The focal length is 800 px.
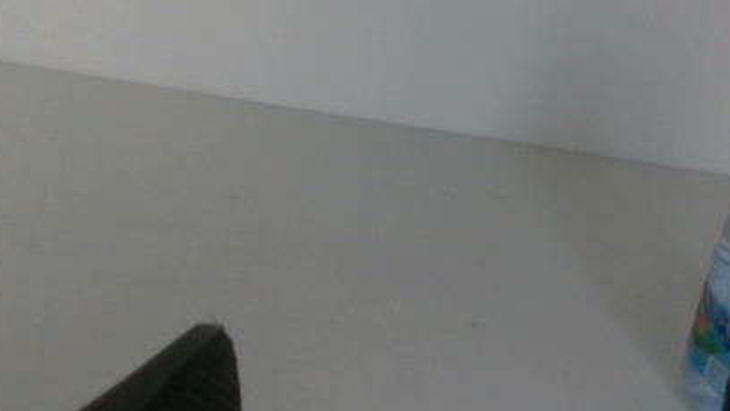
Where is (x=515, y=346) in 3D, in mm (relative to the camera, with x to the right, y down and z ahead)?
(72, 67, 385)

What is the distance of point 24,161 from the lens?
50.2 centimetres

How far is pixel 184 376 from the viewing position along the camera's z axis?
0.330 feet

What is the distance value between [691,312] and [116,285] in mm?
293

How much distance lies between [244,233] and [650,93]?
0.286m

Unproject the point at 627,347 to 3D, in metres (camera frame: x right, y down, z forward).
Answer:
(0.128, 0.070, 0.388)

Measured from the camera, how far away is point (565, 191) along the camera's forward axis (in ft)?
1.695

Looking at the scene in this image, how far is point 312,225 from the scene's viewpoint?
18.29 inches

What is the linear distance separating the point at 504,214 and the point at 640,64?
0.471 feet

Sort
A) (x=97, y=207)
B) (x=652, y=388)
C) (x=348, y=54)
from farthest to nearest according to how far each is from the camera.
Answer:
(x=348, y=54)
(x=97, y=207)
(x=652, y=388)

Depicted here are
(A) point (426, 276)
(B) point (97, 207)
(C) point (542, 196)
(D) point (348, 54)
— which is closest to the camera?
(A) point (426, 276)

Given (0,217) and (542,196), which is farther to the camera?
(542,196)

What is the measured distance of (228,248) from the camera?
439 millimetres

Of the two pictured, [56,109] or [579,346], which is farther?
[56,109]

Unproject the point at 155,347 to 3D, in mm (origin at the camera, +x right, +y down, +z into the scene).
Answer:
(-91, 62, 371)

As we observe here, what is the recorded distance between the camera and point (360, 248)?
447 mm

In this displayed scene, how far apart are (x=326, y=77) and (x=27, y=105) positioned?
199mm

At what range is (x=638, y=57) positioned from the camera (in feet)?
1.703

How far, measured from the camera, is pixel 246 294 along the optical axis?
0.406m

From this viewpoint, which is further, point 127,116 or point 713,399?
point 127,116

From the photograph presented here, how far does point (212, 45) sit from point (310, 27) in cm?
7.4

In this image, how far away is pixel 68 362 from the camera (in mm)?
362

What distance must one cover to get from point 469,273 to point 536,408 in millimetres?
99
